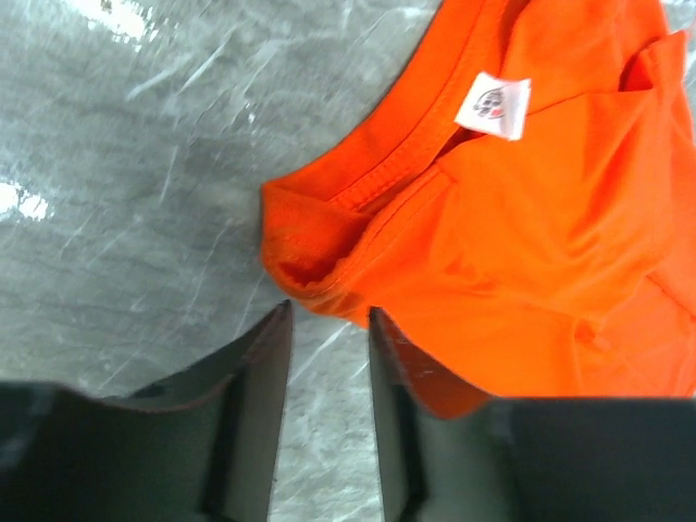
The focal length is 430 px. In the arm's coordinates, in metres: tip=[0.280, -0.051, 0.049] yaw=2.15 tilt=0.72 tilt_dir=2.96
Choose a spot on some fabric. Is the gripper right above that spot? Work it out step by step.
Fabric: at (533, 260)
Where the gripper would land: (301, 289)
Error right in the image ≈ 0.144 m
Error up in the image ≈ -0.015 m (measured parallel to the ground, though from here the point appears above the landing spot)
Image right, in the arm's axes = (cos(yaw), sin(yaw)) = (cos(2.15), sin(2.15)) = (-0.547, 0.837)
Image up, in the arm's axes = (-sin(yaw), cos(yaw)) = (-0.837, -0.547)
Move = error right · image right + error up · image up = 0.144 · (-0.547, 0.837) + (-0.015) · (-0.837, -0.547) = (-0.066, 0.129) m
Goal = tip + move = (0.280, -0.051) + (-0.066, 0.129) = (0.214, 0.078) m
Length of the move = √((-0.066)² + 0.129²) = 0.145 m
Lined up (within 0.02 m)? 0.145 ≥ 0.02, so no
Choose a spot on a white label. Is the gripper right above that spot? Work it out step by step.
White label: at (494, 108)
Where the gripper would land: (301, 289)
Error right in the image ≈ 0.087 m
Error up in the image ≈ 0.066 m
Image right, in the arm's axes = (cos(yaw), sin(yaw)) = (cos(2.15), sin(2.15)) = (-0.547, 0.837)
Image up, in the arm's axes = (-sin(yaw), cos(yaw)) = (-0.837, -0.547)
Move = error right · image right + error up · image up = 0.087 · (-0.547, 0.837) + 0.066 · (-0.837, -0.547) = (-0.103, 0.037) m
Goal = tip + move = (0.280, -0.051) + (-0.103, 0.037) = (0.177, -0.014) m
Length of the move = √((-0.103)² + 0.037²) = 0.109 m
Lined up (within 0.02 m)? 0.109 ≥ 0.02, so no
